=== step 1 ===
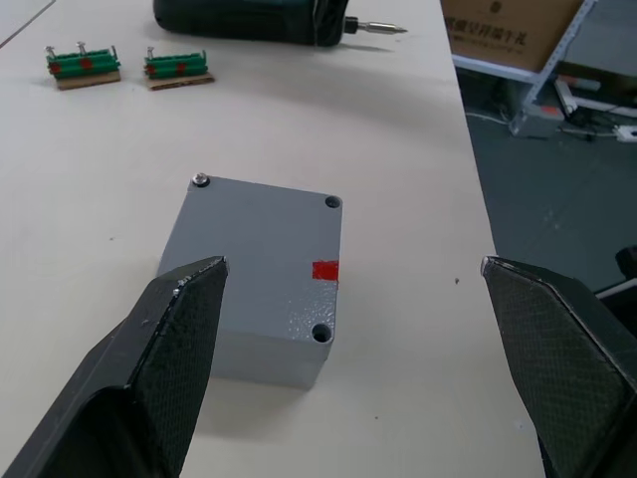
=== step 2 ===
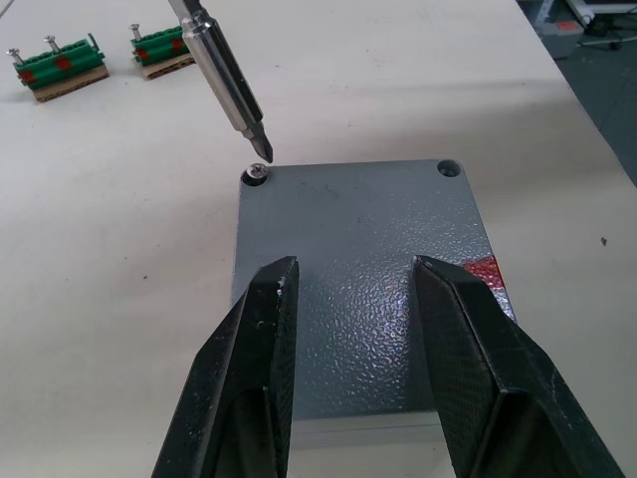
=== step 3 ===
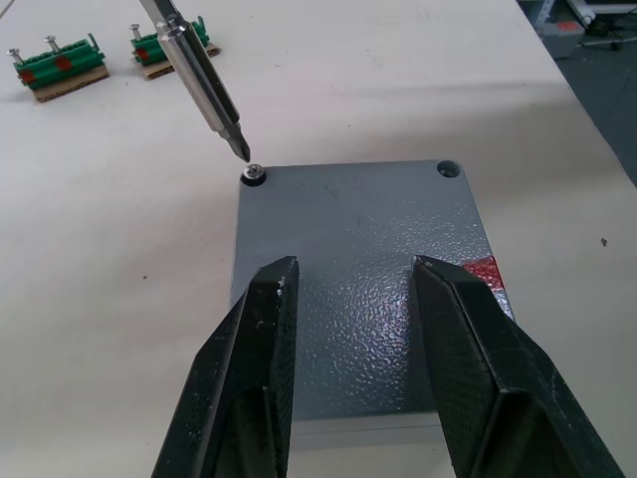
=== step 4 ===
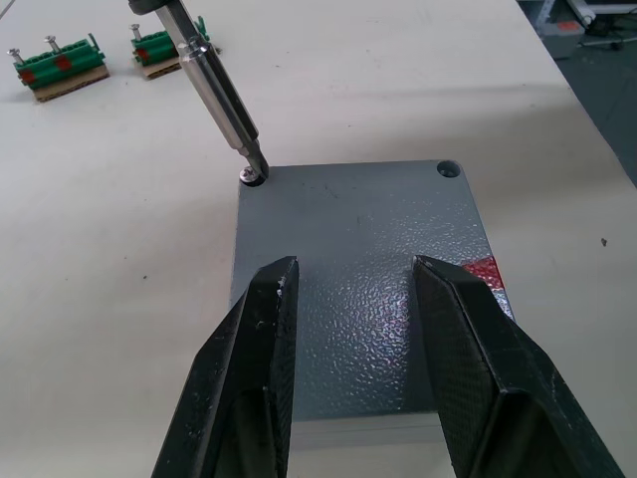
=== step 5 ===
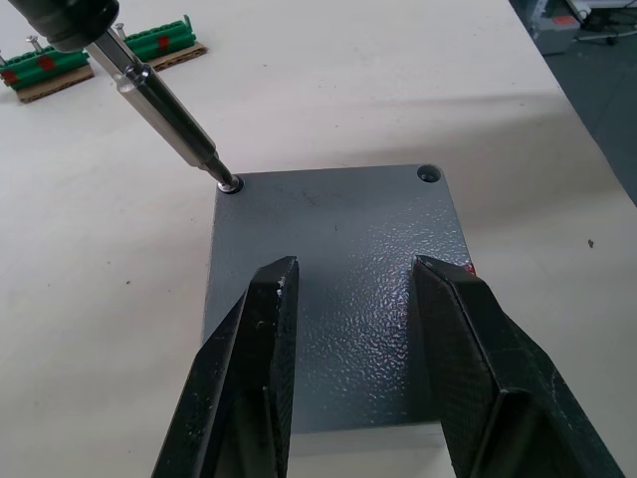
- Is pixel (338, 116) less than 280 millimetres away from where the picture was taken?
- Yes.
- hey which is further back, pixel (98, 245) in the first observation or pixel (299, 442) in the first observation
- Pixel (98, 245) in the first observation.
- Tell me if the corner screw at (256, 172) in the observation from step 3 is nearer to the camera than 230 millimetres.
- Yes.
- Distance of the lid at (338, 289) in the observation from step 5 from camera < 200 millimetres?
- Yes.
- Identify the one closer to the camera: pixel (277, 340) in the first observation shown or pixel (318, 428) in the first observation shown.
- Pixel (277, 340) in the first observation shown.
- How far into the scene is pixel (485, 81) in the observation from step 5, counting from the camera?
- 234 millimetres.
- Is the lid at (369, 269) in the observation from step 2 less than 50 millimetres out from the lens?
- No.
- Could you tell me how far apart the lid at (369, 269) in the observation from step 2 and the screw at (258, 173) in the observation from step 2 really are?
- 46 millimetres.
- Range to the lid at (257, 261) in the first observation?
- 160 millimetres.
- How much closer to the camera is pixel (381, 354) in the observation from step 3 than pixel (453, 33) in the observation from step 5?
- 168 millimetres.
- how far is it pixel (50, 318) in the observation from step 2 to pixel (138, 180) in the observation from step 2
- 76 millimetres.
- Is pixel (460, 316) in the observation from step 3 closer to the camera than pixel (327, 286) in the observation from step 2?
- Yes.
